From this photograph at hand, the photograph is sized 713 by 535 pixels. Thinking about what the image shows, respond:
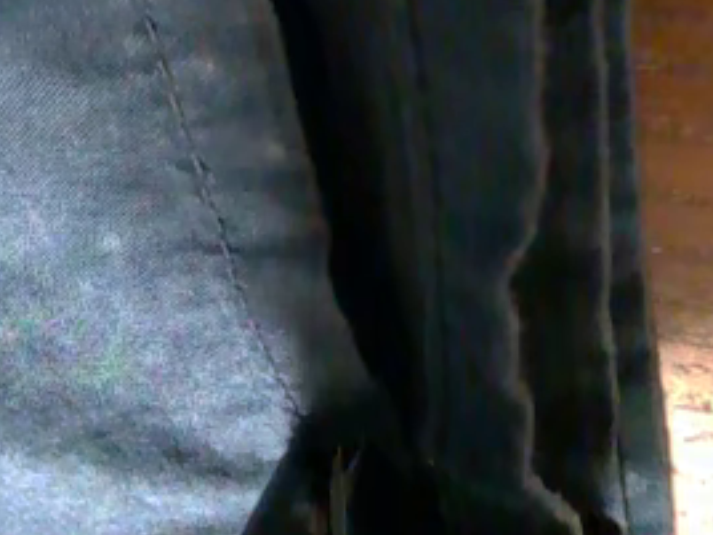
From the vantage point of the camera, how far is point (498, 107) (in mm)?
73

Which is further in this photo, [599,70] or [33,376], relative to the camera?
[33,376]

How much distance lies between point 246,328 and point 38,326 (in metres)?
0.025

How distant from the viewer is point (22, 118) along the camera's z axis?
3.30 inches

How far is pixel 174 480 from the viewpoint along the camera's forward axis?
0.342 feet

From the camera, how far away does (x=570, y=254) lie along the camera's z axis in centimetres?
8.0

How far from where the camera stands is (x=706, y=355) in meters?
0.082

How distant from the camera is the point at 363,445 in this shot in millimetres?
91

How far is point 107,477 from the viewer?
107 millimetres

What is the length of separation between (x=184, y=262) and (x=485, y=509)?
41 mm

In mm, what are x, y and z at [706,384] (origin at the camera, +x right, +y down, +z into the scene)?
(33, 11, 84)

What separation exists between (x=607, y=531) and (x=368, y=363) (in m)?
0.032

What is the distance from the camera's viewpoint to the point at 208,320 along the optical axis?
9.1cm

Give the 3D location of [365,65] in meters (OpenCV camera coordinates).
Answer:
(0.001, -0.018, 0.075)

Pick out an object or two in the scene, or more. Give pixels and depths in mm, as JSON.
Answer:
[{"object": "folded navy hem", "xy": [466, 259], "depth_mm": 81}]

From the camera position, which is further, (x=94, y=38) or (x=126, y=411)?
(x=126, y=411)

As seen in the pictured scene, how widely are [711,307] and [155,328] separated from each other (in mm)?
55
